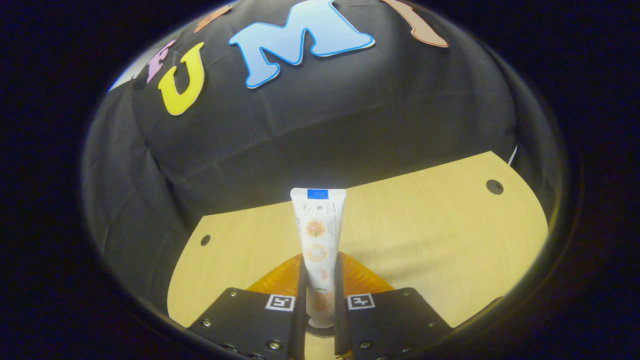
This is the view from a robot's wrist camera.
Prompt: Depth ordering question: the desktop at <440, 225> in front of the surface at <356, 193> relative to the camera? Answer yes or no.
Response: Yes.

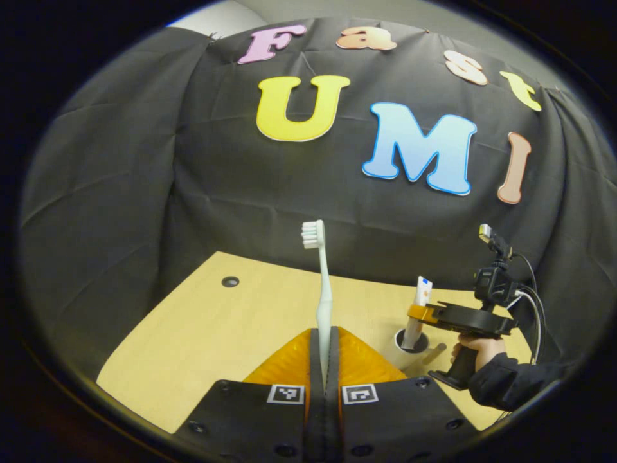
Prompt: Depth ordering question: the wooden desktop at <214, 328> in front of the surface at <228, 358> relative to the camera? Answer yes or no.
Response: No.

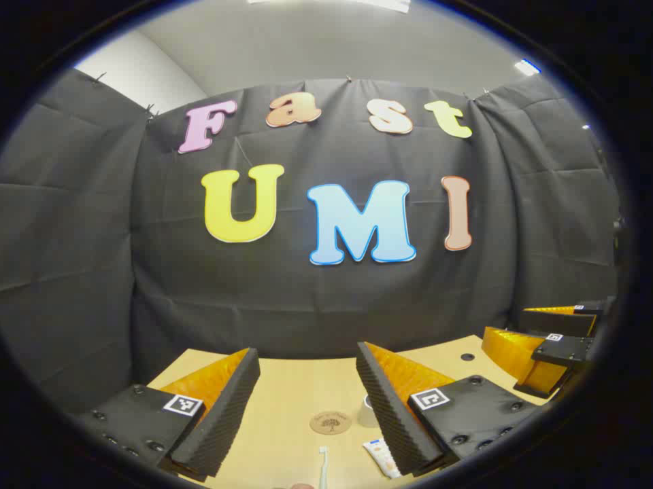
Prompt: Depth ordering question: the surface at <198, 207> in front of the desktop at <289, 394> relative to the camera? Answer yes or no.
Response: No.

